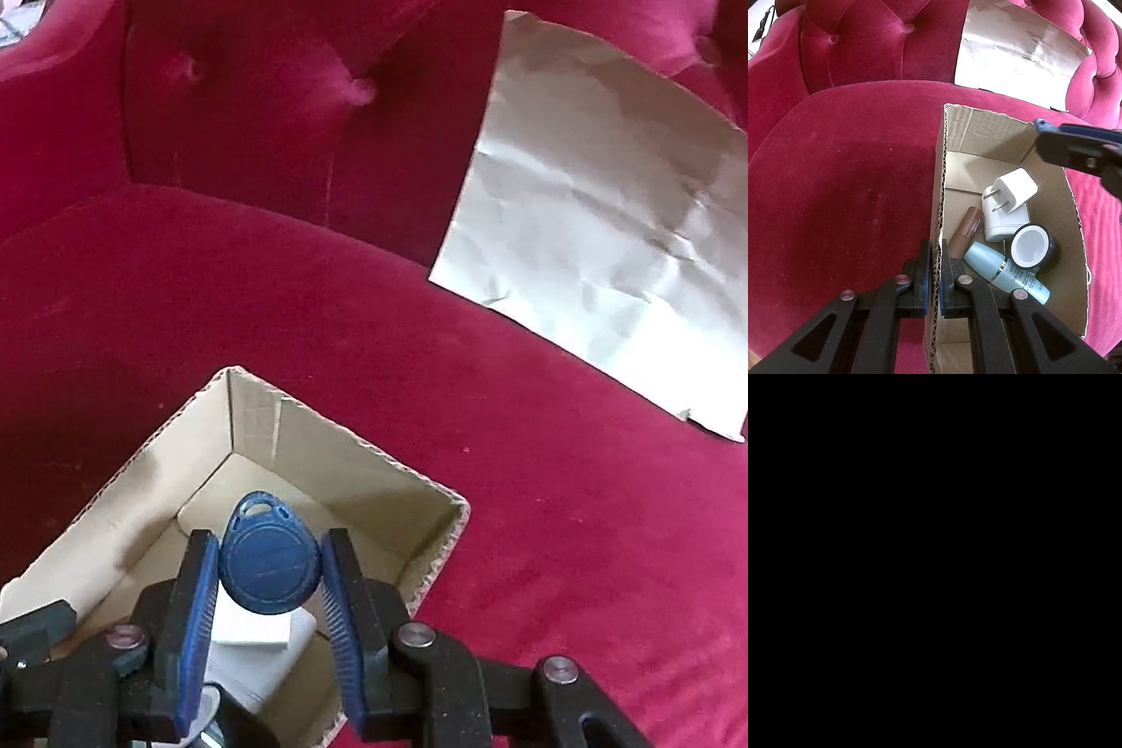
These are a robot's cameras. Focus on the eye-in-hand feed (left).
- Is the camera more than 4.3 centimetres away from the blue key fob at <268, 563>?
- yes
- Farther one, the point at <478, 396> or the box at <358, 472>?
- the point at <478, 396>
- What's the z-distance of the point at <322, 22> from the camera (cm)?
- 34.5 centimetres
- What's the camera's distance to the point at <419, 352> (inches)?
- 13.1 inches
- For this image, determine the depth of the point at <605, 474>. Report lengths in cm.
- 28.8 centimetres
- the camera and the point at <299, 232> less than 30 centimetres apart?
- no
